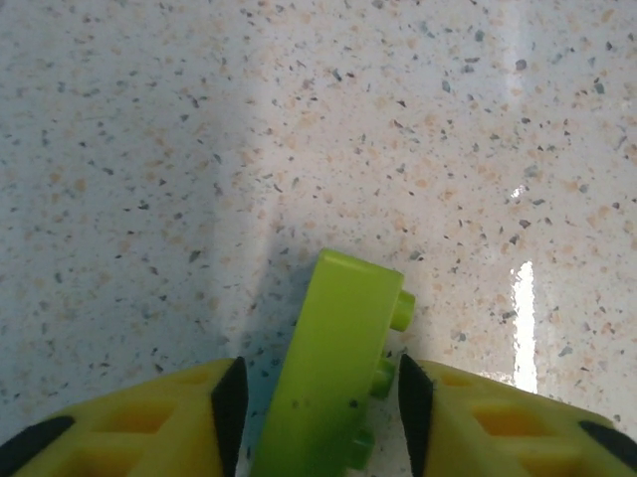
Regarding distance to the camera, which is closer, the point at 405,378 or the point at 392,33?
the point at 405,378

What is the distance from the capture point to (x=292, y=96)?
121mm

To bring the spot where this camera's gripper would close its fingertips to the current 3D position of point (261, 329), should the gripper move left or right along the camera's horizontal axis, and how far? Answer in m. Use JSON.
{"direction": "left", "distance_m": 0.018}

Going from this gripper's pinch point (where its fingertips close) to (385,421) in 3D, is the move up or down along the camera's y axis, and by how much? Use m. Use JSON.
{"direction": "down", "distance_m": 0.018}

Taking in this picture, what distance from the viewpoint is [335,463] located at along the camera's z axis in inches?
3.16

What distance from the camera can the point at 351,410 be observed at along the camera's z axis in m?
0.081

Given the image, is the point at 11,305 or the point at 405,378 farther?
the point at 11,305

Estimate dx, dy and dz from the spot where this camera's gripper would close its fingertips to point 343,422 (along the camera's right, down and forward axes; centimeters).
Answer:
(0.4, 0.4, -1.3)

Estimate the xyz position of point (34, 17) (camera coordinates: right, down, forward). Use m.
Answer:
(-0.096, -0.075, 0.130)

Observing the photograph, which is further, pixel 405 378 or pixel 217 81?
pixel 217 81

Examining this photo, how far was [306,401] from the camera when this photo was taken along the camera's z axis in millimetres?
81

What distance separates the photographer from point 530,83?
11.7 cm

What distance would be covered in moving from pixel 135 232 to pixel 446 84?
0.106m

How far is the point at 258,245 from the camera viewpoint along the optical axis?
116 mm

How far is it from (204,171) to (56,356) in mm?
72

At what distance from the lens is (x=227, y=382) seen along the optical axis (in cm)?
7.6

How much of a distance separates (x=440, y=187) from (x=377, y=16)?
59mm

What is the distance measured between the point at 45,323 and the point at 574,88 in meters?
0.176

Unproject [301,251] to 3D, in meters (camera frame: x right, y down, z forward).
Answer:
(-0.005, 0.004, 0.115)

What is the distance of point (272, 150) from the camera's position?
0.119 meters

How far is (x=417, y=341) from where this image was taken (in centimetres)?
11.0

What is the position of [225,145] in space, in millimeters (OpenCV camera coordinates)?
(-29, -29, 120)

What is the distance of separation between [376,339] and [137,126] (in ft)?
0.325

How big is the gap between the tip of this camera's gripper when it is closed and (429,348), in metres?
0.035

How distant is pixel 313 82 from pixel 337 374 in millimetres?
87
